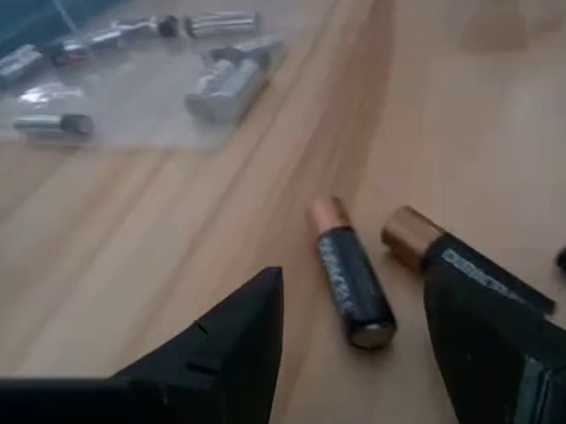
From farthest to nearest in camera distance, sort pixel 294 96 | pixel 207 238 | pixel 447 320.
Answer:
pixel 294 96
pixel 207 238
pixel 447 320

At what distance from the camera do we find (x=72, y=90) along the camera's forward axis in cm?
27.4

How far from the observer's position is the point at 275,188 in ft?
0.550

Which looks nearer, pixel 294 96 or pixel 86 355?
pixel 86 355

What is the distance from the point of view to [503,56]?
211mm

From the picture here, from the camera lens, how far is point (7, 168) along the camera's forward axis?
0.716 feet

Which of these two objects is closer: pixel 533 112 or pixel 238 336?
pixel 238 336

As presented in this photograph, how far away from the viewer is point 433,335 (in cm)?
9.6

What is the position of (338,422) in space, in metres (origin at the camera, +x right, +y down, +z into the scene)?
(0.013, 0.049, 0.100)

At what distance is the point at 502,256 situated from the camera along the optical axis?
0.124 metres

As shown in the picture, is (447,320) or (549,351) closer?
(549,351)

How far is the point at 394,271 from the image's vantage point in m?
0.128

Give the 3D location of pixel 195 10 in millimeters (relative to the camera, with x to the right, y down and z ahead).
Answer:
(-71, -166, 357)

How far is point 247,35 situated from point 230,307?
0.243 m

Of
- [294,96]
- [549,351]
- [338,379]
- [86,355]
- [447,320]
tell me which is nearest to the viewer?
[549,351]

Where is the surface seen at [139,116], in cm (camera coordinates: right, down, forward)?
(-7.5, -5.0, 23.2)

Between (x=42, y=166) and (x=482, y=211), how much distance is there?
19.8 cm

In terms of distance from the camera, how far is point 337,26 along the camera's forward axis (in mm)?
279

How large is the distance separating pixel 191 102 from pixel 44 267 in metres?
0.099

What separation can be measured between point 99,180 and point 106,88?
98 mm

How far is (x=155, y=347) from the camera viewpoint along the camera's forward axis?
0.126 metres

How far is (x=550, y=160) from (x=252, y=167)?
0.114 m

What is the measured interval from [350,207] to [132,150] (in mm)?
114
